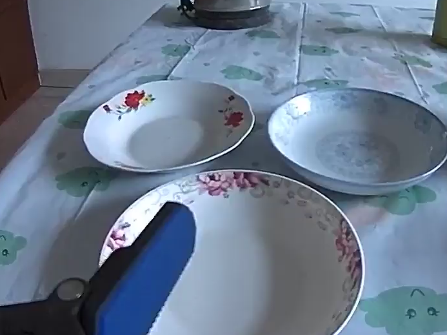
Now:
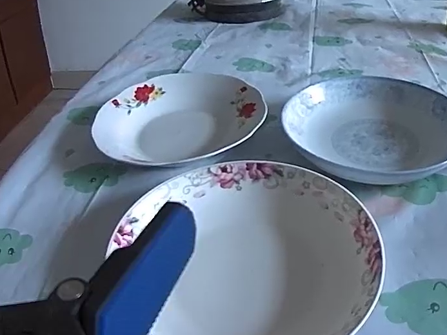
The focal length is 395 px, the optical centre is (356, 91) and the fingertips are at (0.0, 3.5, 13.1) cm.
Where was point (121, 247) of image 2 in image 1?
[117, 249]
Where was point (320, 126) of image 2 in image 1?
[305, 137]
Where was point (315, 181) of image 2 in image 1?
[300, 190]
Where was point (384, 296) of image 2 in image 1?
[364, 302]
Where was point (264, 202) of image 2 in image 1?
[250, 210]
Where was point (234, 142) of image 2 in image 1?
[222, 151]
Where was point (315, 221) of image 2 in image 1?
[299, 229]
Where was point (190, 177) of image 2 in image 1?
[180, 185]
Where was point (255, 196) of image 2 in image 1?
[242, 204]
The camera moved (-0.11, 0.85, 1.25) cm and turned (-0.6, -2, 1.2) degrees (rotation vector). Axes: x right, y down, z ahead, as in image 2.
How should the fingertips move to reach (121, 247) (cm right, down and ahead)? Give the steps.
In image 1: (117, 249)
Lens distortion: too large to triangulate
Depth ≈ 20.5 cm
Right of the camera ≈ -14.9 cm
Down from the camera ≈ 9.9 cm
Offset = (right, down, depth) - fingertips = (-14.9, 9.9, 20.5) - (0.0, 3.5, 13.1) = (-14.9, 6.4, 7.4) cm
Between the fingers? no
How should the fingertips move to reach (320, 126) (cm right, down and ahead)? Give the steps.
In image 1: (305, 137)
Lens distortion: small
With the camera's turn undone = (305, 137) rotated by (0.6, 2, -1.2) degrees = (320, 134)
Disparity in y = 134 - 126 = 8 px, too small to triangulate
Depth ≈ 38.5 cm
Right of the camera = (x - centre x) * depth / focal length = (320 - 356) * 38.5 / 395 = -3.5 cm
Down from the camera = (y - centre y) * depth / focal length = (126 - 91) * 38.5 / 395 = 3.4 cm
Offset = (right, down, depth) - fingertips = (-3.5, 3.4, 38.5) - (0.0, 3.5, 13.1) = (-3.5, -0.1, 25.4) cm
Between the fingers? no
